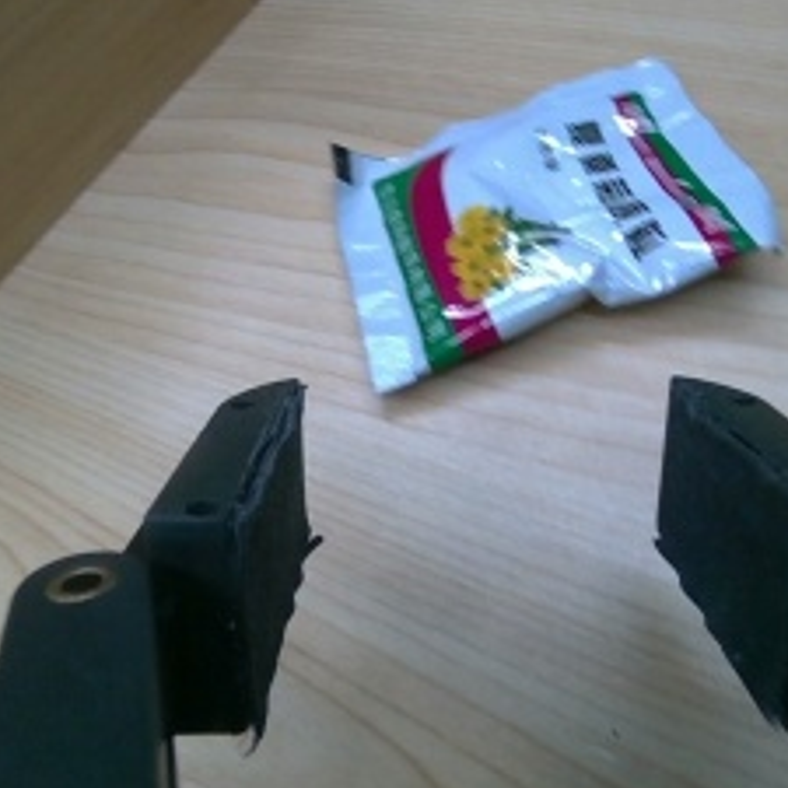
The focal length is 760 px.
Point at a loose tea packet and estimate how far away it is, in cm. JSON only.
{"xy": [544, 208], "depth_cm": 15.1}
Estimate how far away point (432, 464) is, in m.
0.134
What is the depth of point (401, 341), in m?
0.142
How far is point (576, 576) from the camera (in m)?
0.119
